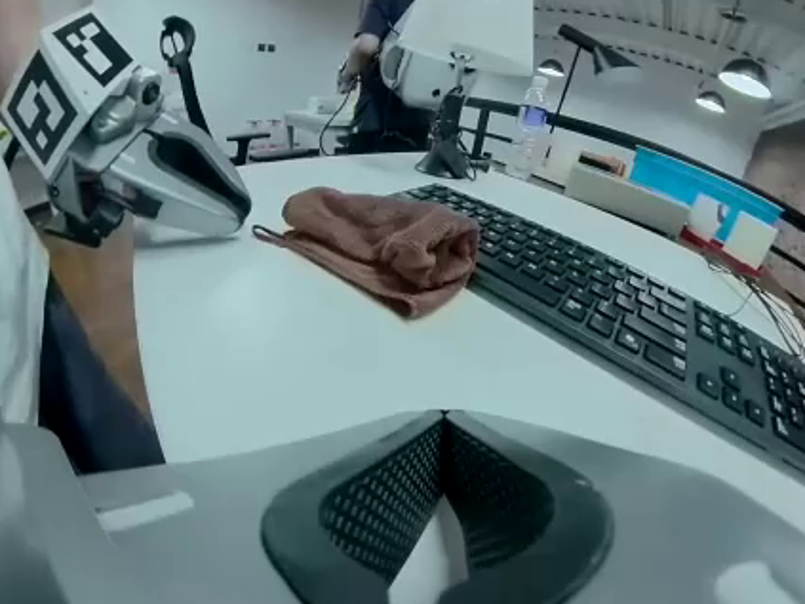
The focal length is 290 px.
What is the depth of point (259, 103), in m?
2.804
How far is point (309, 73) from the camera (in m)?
3.010
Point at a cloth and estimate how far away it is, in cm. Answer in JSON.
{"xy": [412, 252], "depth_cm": 16.9}
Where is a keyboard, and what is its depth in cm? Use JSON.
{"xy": [678, 347], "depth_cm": 14.8}
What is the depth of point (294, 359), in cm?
12.4
